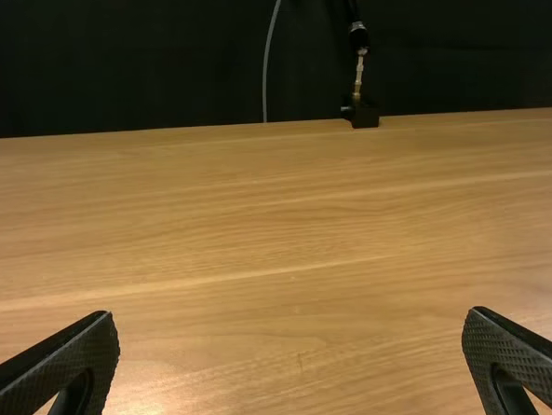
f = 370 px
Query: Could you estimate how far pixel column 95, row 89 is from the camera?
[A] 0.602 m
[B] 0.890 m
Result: A
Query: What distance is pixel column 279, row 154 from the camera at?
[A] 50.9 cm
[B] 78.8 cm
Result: A
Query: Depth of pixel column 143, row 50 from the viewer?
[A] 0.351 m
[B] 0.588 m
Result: B
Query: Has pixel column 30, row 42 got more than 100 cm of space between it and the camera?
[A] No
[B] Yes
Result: A
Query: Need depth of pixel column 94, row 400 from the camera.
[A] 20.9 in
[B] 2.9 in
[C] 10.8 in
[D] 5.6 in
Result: B
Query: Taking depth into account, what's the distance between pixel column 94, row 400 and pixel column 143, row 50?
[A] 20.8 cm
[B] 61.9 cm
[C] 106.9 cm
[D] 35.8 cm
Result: B
